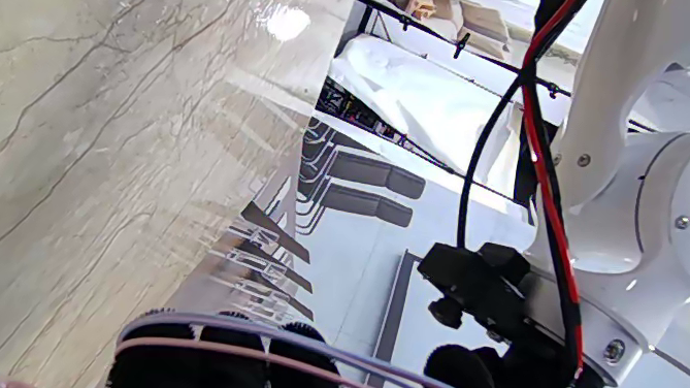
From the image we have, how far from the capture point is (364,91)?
15.053 ft

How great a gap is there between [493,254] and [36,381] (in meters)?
0.36

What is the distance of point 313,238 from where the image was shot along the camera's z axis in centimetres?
110.2

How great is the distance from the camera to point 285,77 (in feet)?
2.42

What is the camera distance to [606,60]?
11.55 inches

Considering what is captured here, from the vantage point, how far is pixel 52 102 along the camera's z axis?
288 mm

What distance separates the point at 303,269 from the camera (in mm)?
998

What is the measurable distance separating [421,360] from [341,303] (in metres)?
0.16

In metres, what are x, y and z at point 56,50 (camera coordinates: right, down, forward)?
(-0.138, -0.069, 0.272)

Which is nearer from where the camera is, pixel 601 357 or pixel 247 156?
pixel 601 357

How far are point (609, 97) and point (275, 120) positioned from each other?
1.905 ft

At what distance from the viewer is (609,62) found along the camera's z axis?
0.955 ft

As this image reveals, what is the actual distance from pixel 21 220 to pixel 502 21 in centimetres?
265.9

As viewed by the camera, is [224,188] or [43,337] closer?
[43,337]

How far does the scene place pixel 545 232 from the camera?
0.905 ft

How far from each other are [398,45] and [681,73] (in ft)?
16.55

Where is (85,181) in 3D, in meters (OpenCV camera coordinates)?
(-0.166, -0.008, 0.358)

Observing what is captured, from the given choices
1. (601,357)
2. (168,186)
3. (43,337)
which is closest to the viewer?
(601,357)

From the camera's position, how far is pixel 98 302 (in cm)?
47.0

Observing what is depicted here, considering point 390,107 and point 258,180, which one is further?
point 390,107

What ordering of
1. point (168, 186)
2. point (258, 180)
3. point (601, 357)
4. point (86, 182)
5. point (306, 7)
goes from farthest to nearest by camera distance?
point (258, 180)
point (306, 7)
point (168, 186)
point (86, 182)
point (601, 357)

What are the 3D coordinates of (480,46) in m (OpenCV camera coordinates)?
(0.512, -0.555, 2.161)

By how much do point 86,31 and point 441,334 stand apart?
0.81 metres
